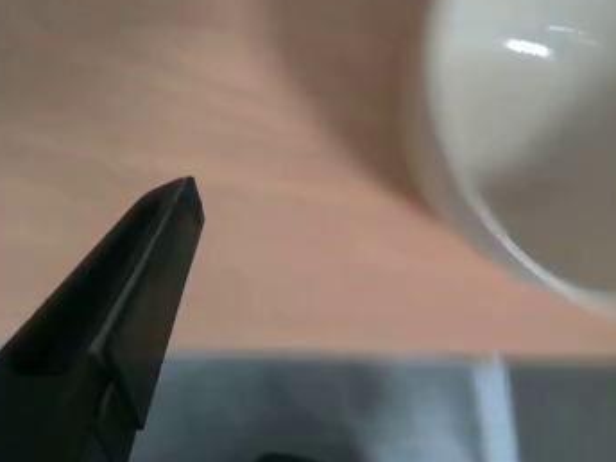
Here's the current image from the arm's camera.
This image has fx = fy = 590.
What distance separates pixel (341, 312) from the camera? approximately 9.2 inches
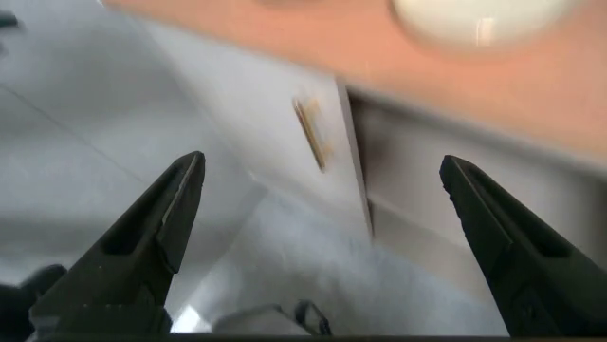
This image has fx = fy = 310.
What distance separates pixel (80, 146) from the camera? approximately 24.2 inches
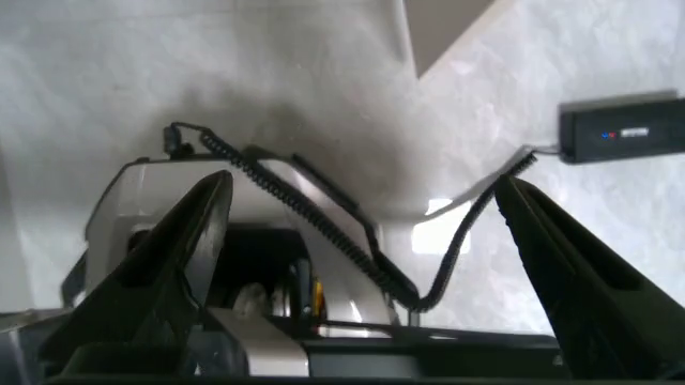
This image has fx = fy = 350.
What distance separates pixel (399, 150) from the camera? approximately 27.5 inches
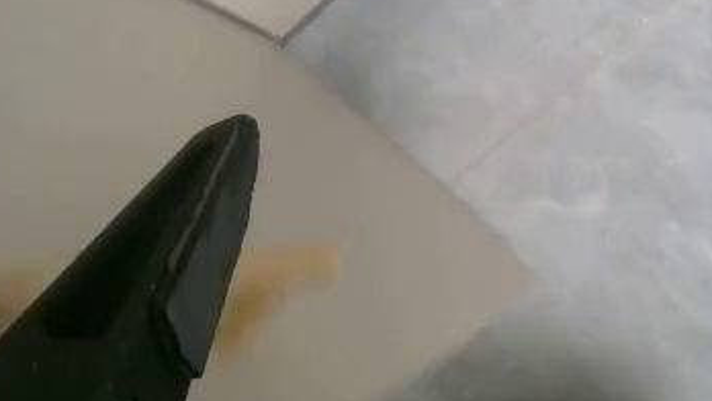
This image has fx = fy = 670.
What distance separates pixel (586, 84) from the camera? approximately 28.4 inches
